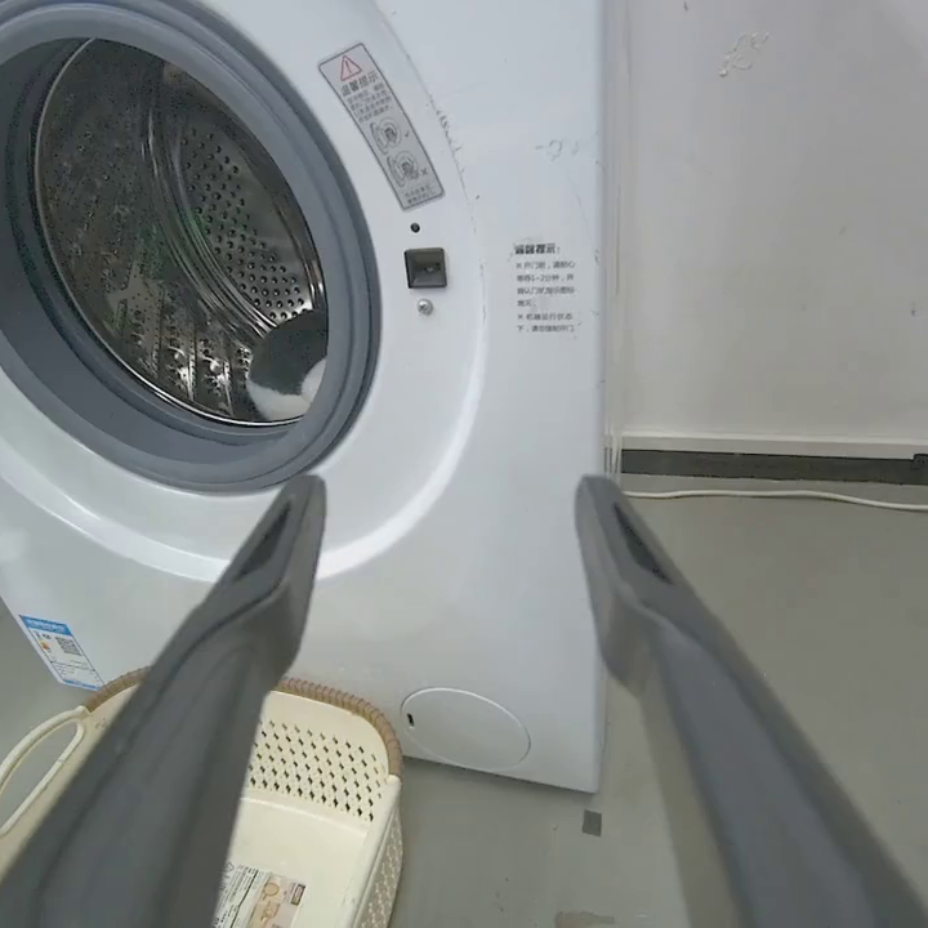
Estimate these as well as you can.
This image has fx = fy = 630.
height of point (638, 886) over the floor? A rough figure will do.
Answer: Its height is 0 cm.
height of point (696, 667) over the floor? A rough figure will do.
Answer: Its height is 52 cm.
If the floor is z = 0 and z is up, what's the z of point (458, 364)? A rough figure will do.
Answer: Its height is 43 cm.
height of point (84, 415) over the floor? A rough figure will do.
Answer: Its height is 38 cm.
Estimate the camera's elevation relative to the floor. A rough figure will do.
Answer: The camera is at 58 cm.
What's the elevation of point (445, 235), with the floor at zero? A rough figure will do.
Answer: It's 50 cm up.
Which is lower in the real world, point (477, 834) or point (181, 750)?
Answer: Point (477, 834) is lower.
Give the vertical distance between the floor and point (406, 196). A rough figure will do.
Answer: Its height is 52 cm.
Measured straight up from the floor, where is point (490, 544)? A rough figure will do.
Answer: Its height is 31 cm.
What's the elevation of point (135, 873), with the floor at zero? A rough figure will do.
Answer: It's 53 cm up.
